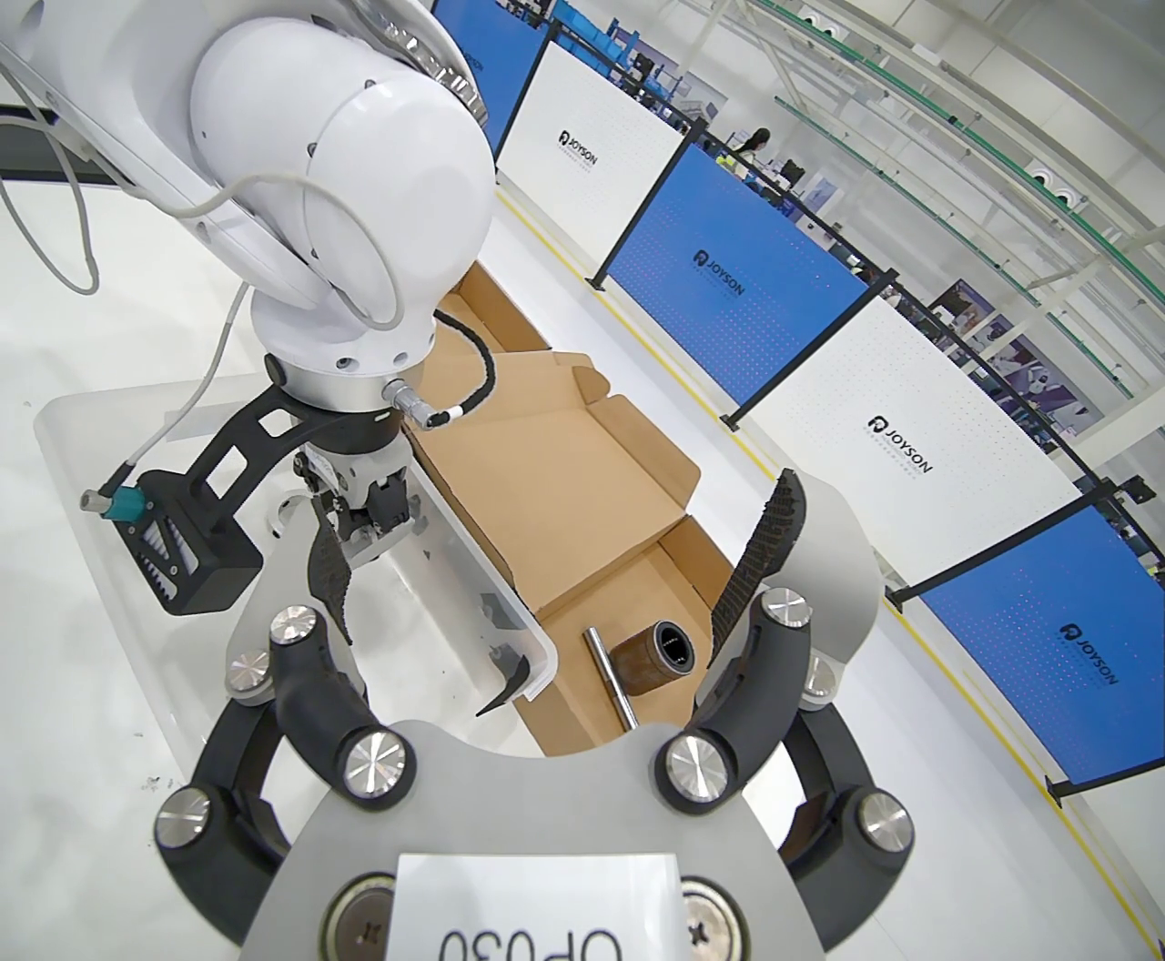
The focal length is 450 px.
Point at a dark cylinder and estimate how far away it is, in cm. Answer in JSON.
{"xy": [661, 655], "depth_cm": 38.3}
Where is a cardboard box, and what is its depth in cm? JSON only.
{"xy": [560, 479], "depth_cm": 48.8}
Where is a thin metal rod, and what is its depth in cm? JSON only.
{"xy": [592, 639], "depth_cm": 43.2}
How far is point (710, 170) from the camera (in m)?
2.52
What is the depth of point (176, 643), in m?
0.28
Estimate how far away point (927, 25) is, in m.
3.41
